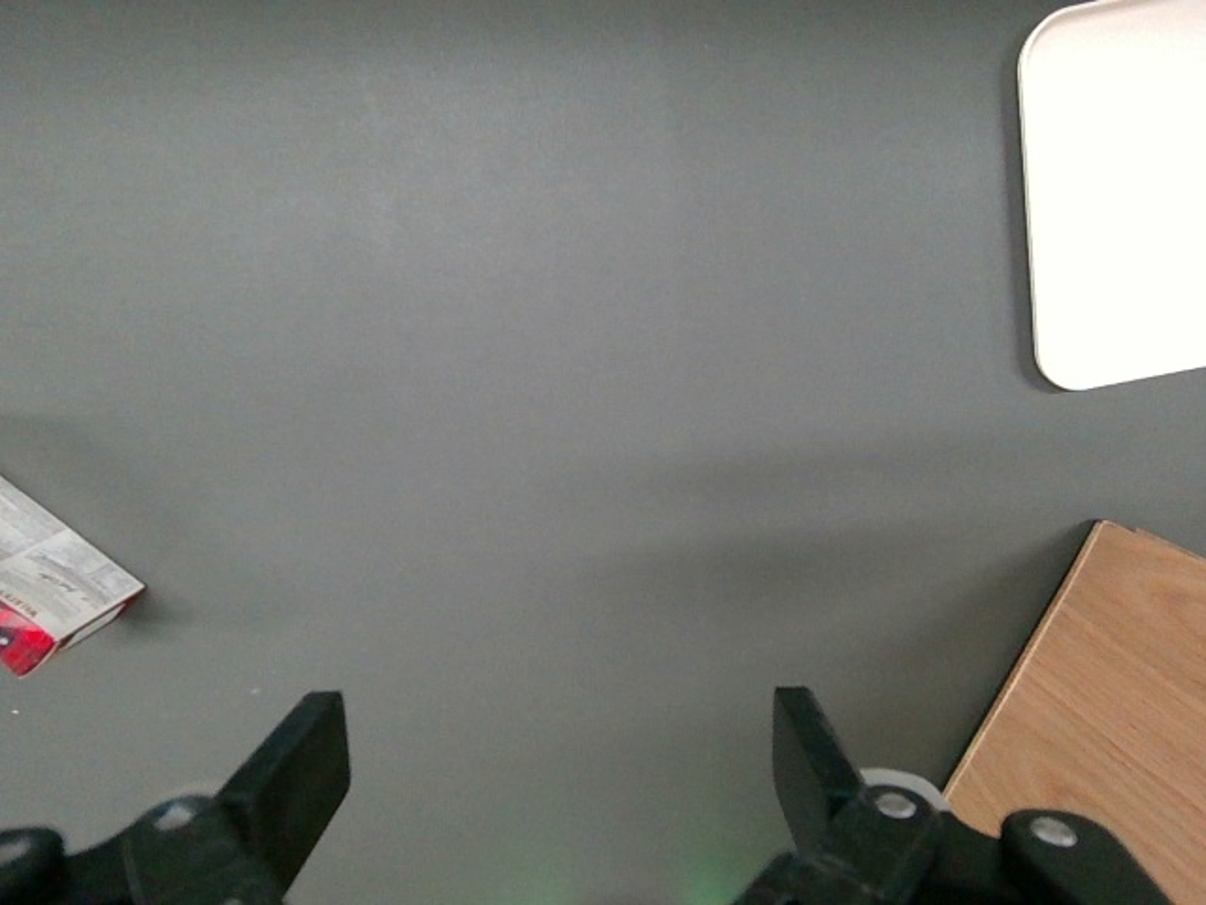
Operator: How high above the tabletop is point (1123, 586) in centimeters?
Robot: 5.7 cm
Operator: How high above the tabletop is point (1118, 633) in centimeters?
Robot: 7.5 cm
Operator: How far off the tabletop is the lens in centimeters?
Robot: 55.6 cm
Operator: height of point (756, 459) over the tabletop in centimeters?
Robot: 0.0 cm
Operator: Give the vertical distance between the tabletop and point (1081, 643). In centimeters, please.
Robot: 5.2 cm
